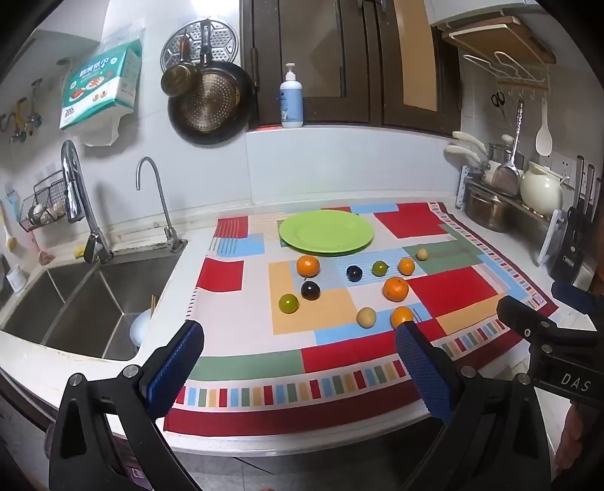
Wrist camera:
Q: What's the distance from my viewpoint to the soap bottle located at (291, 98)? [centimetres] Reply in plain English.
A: The distance between the lens and the soap bottle located at (291, 98) is 49.1 centimetres.
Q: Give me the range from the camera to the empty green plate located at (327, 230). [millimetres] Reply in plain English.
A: The distance from the camera to the empty green plate located at (327, 230) is 550 millimetres.
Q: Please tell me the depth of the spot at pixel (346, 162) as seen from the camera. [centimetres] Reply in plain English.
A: The distance between the lens and the spot at pixel (346, 162) is 60.1 centimetres.
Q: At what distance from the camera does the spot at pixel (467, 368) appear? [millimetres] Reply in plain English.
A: The spot at pixel (467, 368) appears at a camera distance of 62 millimetres.
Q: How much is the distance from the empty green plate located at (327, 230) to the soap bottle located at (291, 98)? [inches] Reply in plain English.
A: The distance from the empty green plate located at (327, 230) to the soap bottle located at (291, 98) is 14.0 inches.
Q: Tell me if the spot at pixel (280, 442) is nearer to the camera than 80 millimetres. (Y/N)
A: N
